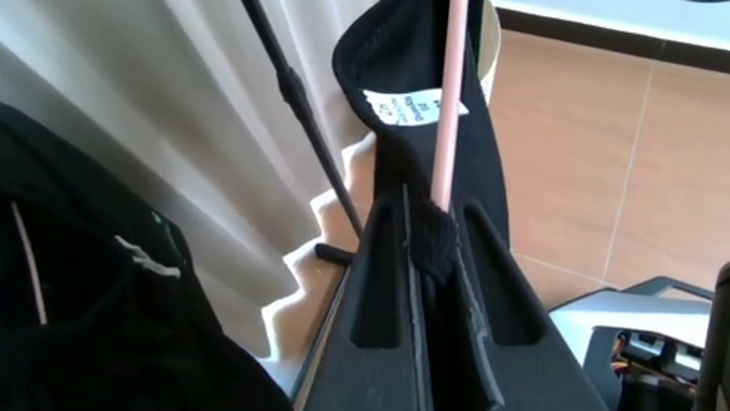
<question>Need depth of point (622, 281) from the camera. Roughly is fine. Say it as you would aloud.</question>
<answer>One hundred twenty-four centimetres</answer>
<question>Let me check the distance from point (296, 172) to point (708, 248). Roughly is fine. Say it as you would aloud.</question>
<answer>One hundred ten centimetres</answer>
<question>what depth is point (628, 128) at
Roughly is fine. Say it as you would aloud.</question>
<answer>One hundred forty-four centimetres</answer>
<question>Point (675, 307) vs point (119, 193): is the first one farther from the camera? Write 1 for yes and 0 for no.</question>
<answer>1</answer>
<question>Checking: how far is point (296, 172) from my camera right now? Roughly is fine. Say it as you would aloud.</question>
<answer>One hundred nineteen centimetres</answer>
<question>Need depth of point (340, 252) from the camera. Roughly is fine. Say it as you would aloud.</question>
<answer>One hundred thirty-eight centimetres</answer>
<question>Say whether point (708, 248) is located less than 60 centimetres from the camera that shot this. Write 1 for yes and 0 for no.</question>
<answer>0</answer>
